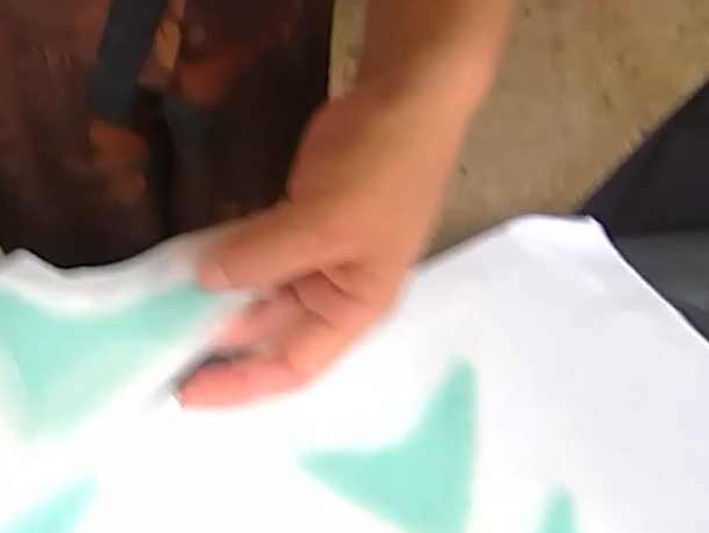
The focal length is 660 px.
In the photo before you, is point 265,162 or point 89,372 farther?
point 265,162

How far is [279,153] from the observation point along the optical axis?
0.606 meters

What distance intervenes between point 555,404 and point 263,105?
12.08 inches

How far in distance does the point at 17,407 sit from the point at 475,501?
0.242 meters

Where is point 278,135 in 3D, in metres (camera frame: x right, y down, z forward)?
(-0.070, -0.117, 0.579)

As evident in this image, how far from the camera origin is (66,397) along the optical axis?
23.6cm

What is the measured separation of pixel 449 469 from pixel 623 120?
1574 millimetres

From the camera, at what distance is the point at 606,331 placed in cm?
43.4

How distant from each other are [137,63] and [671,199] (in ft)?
1.688

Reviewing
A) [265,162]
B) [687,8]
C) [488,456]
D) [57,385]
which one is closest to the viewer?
[57,385]

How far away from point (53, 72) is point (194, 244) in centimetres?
24.0

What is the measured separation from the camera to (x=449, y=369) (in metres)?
0.405

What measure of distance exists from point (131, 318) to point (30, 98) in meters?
0.271

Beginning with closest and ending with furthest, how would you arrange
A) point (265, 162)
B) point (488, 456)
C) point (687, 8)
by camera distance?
point (488, 456) → point (265, 162) → point (687, 8)

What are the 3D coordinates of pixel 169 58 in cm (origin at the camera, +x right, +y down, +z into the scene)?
(-12.2, -13.7, 40.9)

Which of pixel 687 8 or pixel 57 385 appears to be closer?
pixel 57 385

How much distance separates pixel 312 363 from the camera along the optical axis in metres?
0.260

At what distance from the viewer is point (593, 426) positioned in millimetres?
405

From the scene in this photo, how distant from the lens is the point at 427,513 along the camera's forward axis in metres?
0.368

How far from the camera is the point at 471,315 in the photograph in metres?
0.421

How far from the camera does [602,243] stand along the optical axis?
454mm

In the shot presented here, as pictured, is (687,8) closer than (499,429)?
No

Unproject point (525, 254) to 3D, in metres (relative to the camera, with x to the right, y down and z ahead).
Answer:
(0.104, -0.010, 0.446)
